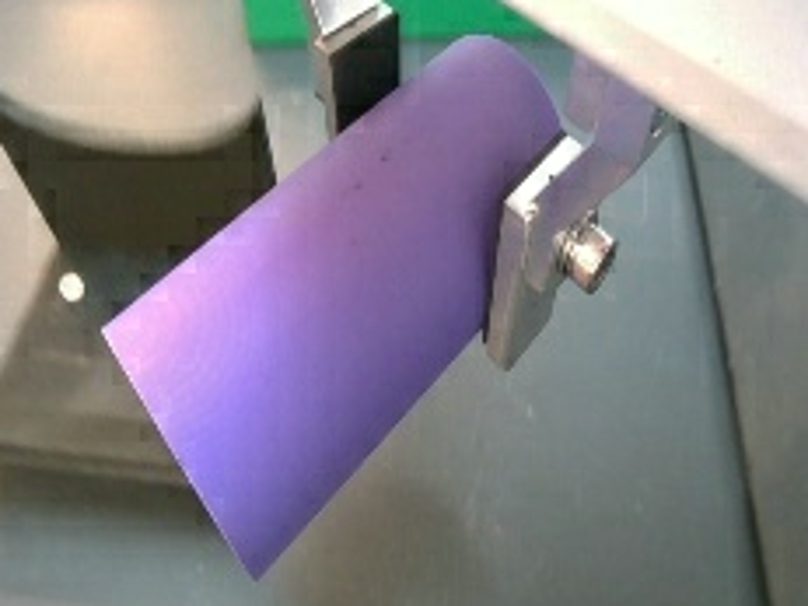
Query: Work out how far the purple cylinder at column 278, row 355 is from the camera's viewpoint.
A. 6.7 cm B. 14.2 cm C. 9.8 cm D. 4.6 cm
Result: C.
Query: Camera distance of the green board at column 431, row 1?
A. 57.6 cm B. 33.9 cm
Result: B.
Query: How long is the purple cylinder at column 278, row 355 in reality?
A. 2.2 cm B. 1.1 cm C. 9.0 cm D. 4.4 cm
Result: C.
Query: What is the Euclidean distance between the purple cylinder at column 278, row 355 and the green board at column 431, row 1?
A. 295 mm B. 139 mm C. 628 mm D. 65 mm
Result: A.
